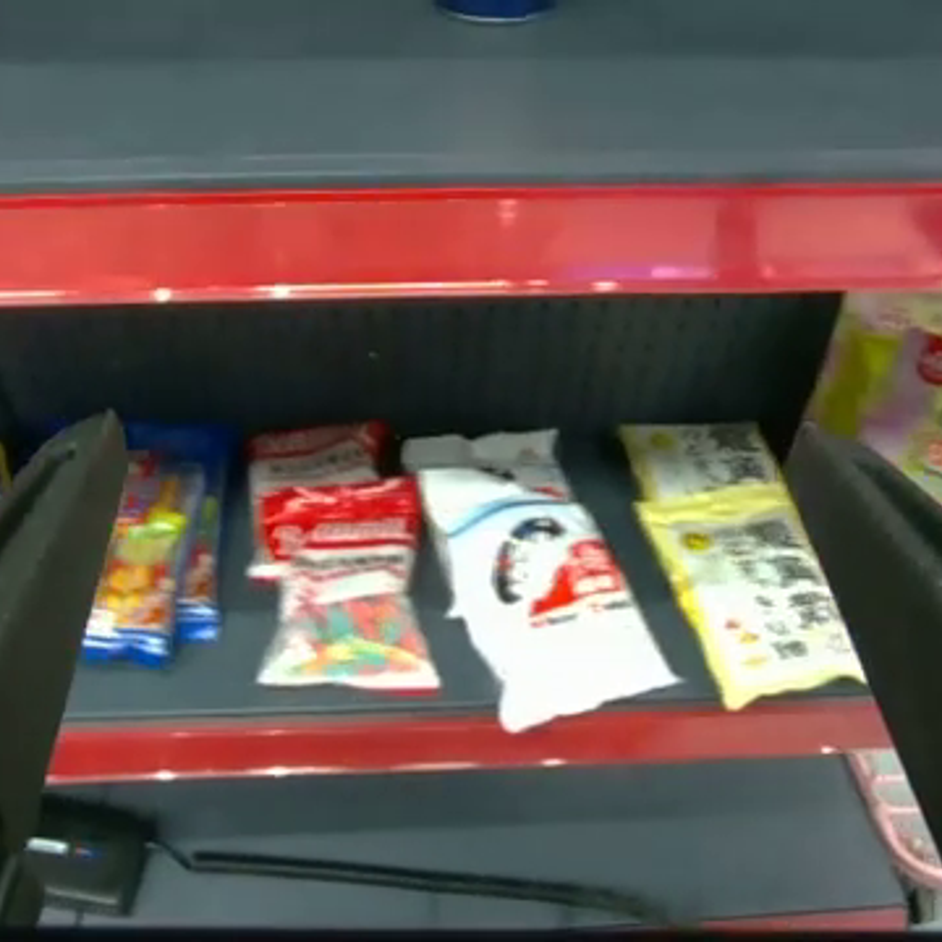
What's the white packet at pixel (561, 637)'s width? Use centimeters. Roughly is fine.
Around 11 centimeters across.
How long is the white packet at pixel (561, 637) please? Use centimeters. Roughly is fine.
About 17 centimeters, I think.
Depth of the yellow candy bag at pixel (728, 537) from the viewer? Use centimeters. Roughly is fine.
It's 67 centimeters away.
